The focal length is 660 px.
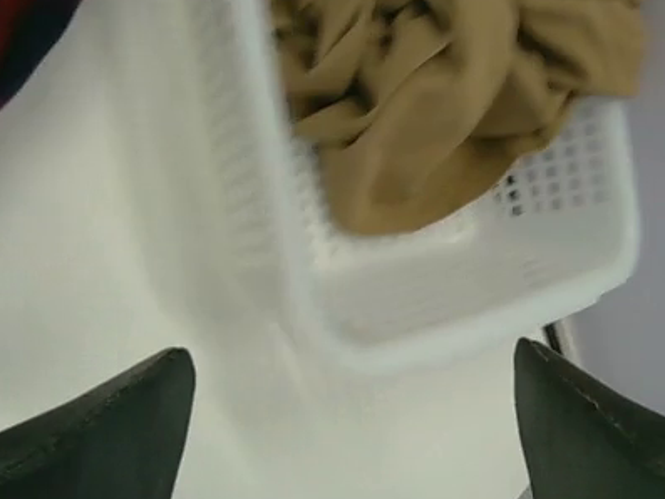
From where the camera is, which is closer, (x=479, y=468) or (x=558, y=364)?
(x=558, y=364)

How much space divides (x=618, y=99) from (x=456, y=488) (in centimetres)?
27.1

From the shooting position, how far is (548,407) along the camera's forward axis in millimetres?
117

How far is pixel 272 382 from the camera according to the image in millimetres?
356

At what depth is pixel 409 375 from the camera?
41.9cm

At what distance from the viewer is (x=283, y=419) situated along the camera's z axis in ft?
1.177

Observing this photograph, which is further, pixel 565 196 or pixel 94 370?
pixel 565 196

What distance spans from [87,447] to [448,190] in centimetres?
33.5

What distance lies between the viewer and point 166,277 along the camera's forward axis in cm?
32.4

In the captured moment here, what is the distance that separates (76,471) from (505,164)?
14.25 inches

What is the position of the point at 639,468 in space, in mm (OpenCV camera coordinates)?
(37, 26, 77)

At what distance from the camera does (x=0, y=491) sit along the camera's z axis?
0.075 meters

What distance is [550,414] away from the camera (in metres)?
0.117

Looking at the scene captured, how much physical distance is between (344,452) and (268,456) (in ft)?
0.171

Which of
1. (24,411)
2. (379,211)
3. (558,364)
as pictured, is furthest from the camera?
(379,211)

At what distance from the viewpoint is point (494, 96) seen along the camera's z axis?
0.356 metres

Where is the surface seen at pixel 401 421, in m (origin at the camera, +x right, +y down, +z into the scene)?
(0.043, 0.108, 0.412)

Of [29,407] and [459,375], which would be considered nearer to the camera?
[29,407]

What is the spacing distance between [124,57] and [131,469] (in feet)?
0.828

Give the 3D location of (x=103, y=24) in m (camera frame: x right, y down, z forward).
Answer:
(-0.106, -0.104, 0.316)

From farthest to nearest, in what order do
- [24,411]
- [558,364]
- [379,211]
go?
[379,211], [24,411], [558,364]

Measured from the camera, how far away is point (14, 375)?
0.279 meters

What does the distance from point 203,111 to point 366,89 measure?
3.22 inches
